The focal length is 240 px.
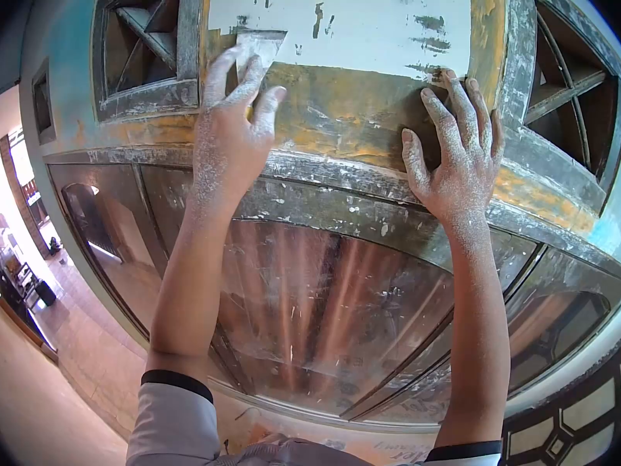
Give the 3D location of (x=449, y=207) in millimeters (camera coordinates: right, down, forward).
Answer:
(148, -27, 224)

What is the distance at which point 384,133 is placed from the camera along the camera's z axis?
237 millimetres

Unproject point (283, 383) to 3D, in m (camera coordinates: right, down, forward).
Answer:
(-0.192, 1.081, 1.471)

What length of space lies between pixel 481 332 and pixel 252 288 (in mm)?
772

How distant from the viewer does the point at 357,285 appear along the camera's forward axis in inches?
26.62

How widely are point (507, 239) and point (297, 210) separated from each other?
1.103ft

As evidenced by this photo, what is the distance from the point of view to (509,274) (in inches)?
12.17

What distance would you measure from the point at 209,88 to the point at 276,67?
0.083 metres

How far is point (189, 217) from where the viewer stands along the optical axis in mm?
216

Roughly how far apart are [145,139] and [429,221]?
46.7cm

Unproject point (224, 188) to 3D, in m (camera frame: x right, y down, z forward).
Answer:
(-0.077, -0.040, 0.203)

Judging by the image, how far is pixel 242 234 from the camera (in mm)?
703

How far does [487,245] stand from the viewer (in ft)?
0.718

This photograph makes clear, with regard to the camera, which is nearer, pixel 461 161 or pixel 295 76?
pixel 461 161

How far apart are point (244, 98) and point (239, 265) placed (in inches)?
26.84

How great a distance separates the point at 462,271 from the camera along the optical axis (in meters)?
0.233

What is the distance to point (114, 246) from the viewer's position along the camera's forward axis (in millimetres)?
2846

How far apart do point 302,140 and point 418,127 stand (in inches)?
5.27

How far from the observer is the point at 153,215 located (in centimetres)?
43.7
